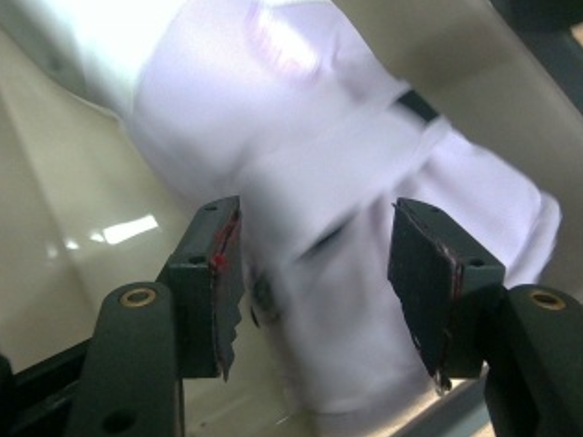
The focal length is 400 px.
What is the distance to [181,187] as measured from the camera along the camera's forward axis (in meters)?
0.110

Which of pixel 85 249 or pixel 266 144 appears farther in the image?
pixel 85 249

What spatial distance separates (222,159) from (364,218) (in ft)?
0.125

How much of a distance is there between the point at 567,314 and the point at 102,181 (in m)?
0.176

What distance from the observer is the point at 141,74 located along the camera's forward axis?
0.098 metres

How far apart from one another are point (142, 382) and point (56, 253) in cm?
13.1

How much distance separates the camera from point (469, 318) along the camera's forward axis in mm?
68

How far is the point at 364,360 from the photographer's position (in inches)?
3.79

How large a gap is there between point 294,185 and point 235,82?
0.101ft

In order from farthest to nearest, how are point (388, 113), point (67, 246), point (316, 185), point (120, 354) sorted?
1. point (67, 246)
2. point (388, 113)
3. point (316, 185)
4. point (120, 354)

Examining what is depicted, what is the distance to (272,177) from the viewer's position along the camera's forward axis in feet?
0.316

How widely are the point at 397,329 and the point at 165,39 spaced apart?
0.091 metres

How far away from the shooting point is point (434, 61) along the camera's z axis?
0.604ft

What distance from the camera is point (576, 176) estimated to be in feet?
0.480

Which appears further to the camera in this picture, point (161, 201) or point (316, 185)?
point (161, 201)

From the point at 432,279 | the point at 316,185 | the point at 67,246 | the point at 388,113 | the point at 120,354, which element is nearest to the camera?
the point at 120,354

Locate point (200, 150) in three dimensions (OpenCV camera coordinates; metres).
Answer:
(-0.023, -0.017, 0.101)

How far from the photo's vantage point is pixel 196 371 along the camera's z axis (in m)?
0.069

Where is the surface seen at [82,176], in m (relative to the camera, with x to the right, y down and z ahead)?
(-0.095, -0.019, 0.178)

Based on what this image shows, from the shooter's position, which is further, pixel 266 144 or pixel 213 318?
pixel 266 144

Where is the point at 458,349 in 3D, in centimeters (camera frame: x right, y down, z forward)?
(2.9, 2.3, 6.9)

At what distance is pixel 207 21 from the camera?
0.101m

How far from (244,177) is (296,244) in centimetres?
2.2
